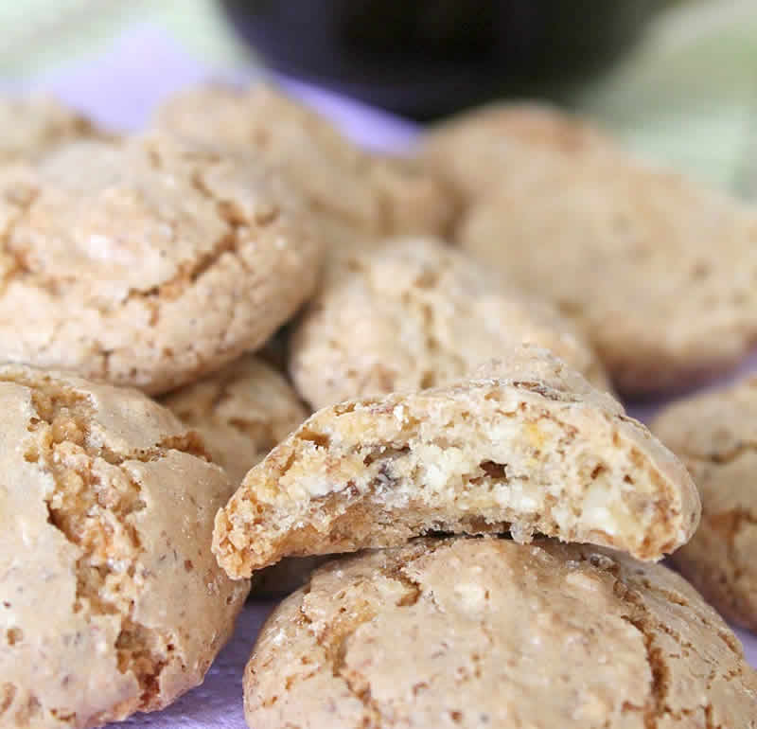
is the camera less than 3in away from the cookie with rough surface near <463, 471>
No.
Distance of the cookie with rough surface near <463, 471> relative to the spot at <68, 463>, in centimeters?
Somewhere around 4.1cm.
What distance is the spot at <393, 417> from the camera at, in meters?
Roughly 0.144m.
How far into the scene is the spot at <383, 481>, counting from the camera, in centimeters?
Approximately 14.8cm.
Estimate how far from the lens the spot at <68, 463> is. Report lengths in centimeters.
Close to 14.8cm.
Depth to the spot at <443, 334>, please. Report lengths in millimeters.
Around 182mm.
